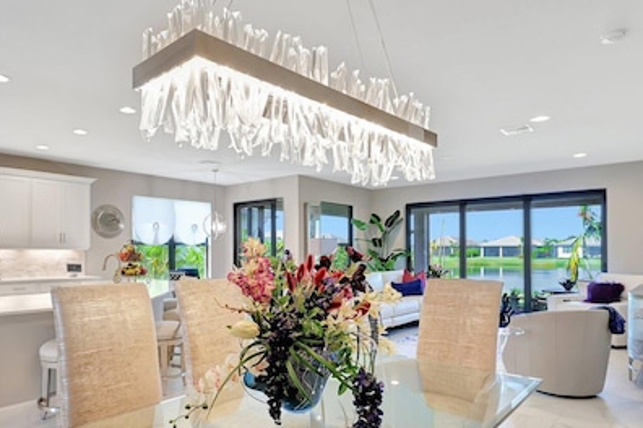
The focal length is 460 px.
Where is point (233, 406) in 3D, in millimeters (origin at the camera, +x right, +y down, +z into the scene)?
(-418, 905, 2079)

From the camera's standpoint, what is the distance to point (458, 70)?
370 centimetres

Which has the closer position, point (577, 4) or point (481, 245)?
point (577, 4)

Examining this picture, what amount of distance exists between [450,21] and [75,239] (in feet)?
19.5

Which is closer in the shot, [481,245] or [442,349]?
[442,349]

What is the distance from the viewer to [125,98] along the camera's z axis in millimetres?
4022

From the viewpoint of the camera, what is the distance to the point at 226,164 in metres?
6.89

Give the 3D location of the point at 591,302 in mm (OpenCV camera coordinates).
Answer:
(3527, 1195, 6394)

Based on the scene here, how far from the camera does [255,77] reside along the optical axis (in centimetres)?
167

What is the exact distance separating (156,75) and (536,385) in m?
2.20

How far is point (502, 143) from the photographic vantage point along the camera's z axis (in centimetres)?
604

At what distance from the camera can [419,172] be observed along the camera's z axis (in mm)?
2933

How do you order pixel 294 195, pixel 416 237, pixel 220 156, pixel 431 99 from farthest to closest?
pixel 416 237 > pixel 294 195 > pixel 220 156 > pixel 431 99

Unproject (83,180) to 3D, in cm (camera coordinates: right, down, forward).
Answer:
(-358, -49, 673)

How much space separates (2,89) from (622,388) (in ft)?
20.2

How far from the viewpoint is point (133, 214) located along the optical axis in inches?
302

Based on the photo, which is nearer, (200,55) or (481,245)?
(200,55)

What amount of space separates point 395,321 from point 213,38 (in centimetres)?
617

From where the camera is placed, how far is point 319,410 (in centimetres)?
192

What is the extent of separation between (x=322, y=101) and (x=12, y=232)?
19.2ft

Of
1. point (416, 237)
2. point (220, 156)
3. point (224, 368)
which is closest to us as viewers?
point (224, 368)

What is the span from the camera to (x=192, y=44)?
59.1 inches

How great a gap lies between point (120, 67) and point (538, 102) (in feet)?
11.8
